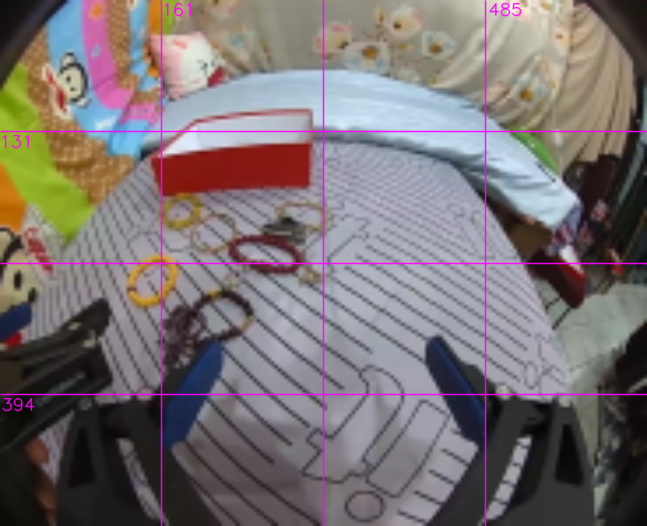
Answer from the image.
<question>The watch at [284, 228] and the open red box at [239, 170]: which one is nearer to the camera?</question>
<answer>The watch sits closer.</answer>
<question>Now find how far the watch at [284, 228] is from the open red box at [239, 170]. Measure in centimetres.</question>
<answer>I'd say 11.7 cm.</answer>
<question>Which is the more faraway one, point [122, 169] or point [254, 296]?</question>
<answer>It's point [122, 169].</answer>
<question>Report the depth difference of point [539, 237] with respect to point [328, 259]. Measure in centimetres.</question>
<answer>Point [539, 237] is farther by 27.3 cm.</answer>
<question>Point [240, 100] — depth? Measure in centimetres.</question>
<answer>I'd say 55.4 cm.</answer>
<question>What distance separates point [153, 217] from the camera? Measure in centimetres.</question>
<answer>Approximately 27.7 cm.</answer>
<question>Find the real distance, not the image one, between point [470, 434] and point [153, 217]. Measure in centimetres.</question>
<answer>Close to 37.9 cm.</answer>
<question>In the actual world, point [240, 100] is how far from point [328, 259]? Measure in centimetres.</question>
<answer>Around 61.0 cm, point to point.</answer>
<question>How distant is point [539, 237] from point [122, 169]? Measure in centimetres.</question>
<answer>105.9 cm</answer>
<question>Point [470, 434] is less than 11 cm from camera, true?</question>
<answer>yes</answer>
